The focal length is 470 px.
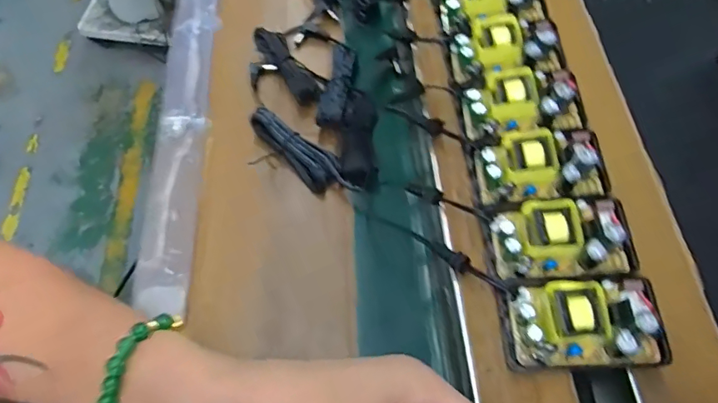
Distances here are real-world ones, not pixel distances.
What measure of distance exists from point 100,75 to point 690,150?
4.757 ft

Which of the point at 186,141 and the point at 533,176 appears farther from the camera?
the point at 186,141

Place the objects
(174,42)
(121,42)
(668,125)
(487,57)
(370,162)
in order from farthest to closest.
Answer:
(121,42), (174,42), (668,125), (370,162), (487,57)

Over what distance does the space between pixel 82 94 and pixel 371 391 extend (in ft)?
4.765

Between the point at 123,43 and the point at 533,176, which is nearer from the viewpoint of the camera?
the point at 533,176

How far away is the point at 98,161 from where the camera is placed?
3.981 feet

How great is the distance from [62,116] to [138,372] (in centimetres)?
133.5

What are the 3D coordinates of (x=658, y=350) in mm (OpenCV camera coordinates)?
(139, 69, 219)

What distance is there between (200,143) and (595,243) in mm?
265

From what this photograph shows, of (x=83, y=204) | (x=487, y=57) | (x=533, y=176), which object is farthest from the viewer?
(x=83, y=204)

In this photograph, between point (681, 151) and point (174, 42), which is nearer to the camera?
point (681, 151)

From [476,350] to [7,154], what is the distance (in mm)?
1374

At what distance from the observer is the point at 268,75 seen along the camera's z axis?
376mm

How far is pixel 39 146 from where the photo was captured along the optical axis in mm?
1230

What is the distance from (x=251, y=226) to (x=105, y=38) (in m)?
1.277

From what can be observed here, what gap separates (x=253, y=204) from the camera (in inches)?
12.81

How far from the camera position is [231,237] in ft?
1.029

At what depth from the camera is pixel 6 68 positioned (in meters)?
1.372

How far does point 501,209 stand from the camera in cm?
25.6

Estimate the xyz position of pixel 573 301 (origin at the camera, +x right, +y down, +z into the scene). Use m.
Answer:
(0.099, 0.046, 0.218)

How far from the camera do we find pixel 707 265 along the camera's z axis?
1.037 ft

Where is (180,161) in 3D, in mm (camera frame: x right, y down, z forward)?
(-126, -29, 335)

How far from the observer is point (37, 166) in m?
1.201
